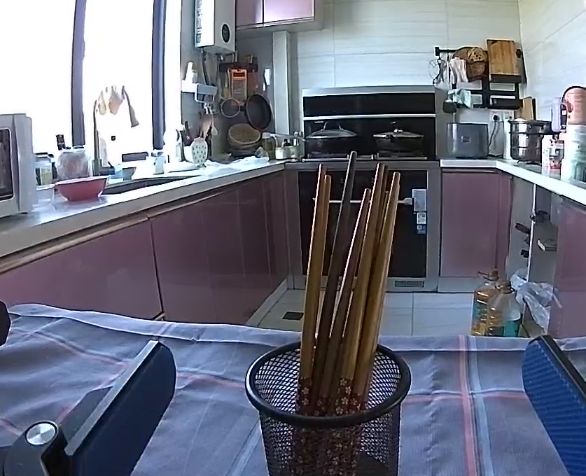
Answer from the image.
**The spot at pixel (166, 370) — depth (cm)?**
10.9 centimeters or so.

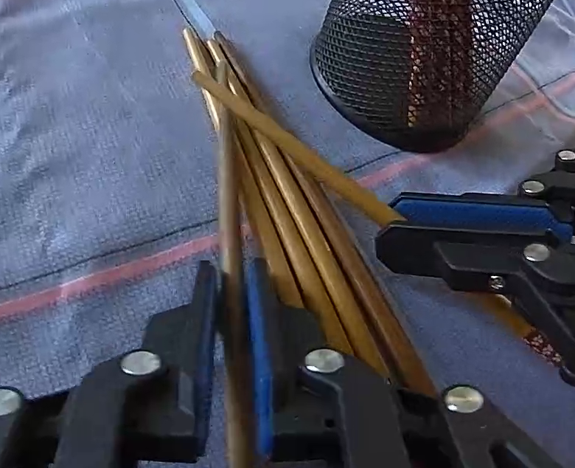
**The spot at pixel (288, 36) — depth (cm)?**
19.4 centimeters or so.

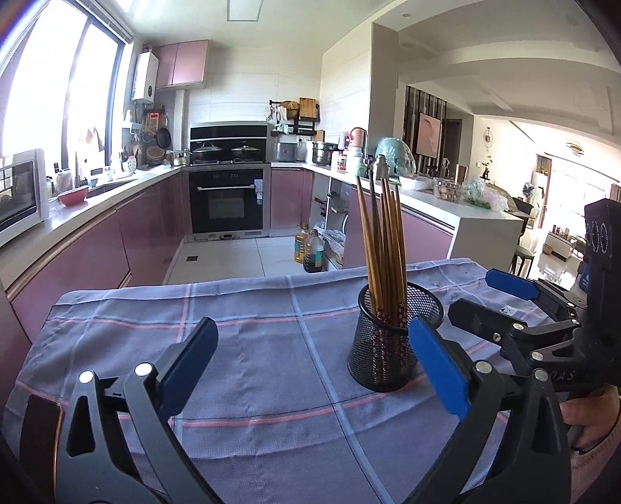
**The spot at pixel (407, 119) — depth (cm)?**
306.5 centimeters or so.

